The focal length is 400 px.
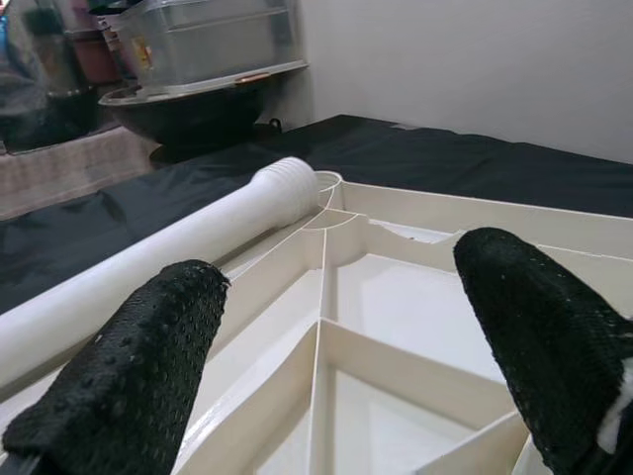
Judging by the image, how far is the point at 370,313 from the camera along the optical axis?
254 millimetres

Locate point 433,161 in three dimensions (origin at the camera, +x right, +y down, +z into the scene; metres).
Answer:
(0.133, -0.089, 0.473)

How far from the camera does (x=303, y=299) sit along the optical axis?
10.63 inches

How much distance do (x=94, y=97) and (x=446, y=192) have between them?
87.0 centimetres

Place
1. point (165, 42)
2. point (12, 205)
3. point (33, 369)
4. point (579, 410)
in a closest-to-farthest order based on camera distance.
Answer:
point (579, 410), point (33, 369), point (165, 42), point (12, 205)

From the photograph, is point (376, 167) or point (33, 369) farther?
point (376, 167)

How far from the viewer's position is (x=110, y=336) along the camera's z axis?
6.5 centimetres

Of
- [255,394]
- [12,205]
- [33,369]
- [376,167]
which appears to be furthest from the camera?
[12,205]

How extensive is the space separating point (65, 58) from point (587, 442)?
108.8cm

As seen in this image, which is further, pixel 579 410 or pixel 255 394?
pixel 255 394

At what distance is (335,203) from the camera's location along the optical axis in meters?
0.329

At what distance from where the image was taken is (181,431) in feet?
0.248

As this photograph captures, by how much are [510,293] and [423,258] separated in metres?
0.213

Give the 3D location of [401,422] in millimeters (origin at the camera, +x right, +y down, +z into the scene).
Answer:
(37, 87, 186)

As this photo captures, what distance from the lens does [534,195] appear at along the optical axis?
0.369 metres

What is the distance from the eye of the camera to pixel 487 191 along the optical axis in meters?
0.385

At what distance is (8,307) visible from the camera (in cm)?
31.5

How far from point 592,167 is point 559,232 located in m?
0.206

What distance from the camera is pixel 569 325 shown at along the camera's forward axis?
6.4 centimetres

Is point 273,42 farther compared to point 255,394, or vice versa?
point 273,42

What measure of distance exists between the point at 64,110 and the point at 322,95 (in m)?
0.577

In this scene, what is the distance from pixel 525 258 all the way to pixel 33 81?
1041 millimetres

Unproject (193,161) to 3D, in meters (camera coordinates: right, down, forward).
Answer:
(-0.194, -0.114, 0.604)
